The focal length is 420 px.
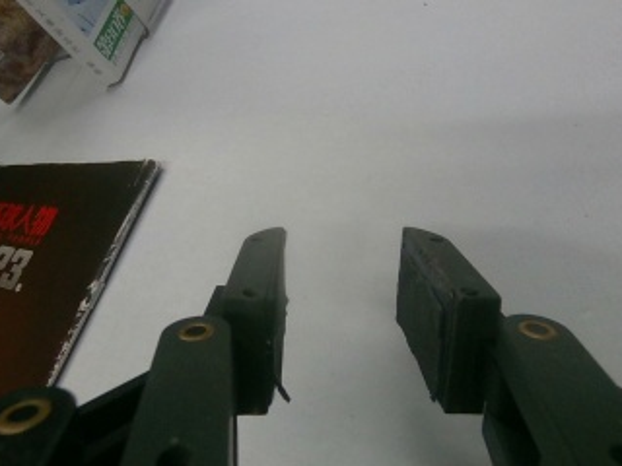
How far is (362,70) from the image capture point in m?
0.190

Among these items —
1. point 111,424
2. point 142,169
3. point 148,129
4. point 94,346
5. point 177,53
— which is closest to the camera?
point 111,424

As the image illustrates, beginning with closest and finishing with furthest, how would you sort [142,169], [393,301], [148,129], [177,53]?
[393,301] → [142,169] → [148,129] → [177,53]

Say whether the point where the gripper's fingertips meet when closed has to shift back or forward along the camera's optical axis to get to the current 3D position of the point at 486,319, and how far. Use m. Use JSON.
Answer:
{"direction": "back", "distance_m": 0.040}

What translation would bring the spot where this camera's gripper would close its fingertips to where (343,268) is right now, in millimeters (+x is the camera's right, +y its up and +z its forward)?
(4, -4, 34)

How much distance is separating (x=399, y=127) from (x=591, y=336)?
97 mm

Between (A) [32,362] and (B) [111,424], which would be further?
(A) [32,362]

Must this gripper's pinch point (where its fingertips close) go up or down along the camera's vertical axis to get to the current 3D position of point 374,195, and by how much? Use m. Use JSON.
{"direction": "up", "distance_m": 0.023}

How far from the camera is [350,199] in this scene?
159 millimetres

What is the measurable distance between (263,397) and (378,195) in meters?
0.095

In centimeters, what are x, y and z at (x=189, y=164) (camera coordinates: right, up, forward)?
(-6.1, 3.4, 21.0)

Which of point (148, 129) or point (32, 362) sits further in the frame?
point (148, 129)

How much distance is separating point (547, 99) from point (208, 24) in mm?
214

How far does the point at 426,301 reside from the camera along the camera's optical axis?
3.36 inches

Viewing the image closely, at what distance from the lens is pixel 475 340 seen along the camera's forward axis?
0.073 meters

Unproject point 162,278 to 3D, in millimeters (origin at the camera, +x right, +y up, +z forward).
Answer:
(-64, -20, 180)

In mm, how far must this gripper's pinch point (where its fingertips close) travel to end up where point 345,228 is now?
43

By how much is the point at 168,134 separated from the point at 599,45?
0.645ft

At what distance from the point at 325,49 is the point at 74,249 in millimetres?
160

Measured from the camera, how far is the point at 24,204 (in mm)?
252

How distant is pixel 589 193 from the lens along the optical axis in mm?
124

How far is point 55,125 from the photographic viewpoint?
0.297 metres

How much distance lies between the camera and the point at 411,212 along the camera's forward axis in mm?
146

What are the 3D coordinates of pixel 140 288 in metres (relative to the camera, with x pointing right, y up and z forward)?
(-0.074, -0.024, 0.182)

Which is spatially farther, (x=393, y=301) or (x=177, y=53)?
(x=177, y=53)

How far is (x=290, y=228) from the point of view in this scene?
16.4cm

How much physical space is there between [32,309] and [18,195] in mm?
99
